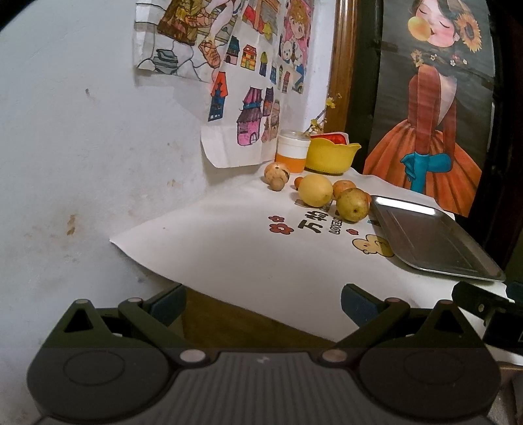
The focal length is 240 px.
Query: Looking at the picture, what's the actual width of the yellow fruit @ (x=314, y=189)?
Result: 55 millimetres
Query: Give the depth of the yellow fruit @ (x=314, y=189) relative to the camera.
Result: 374 millimetres
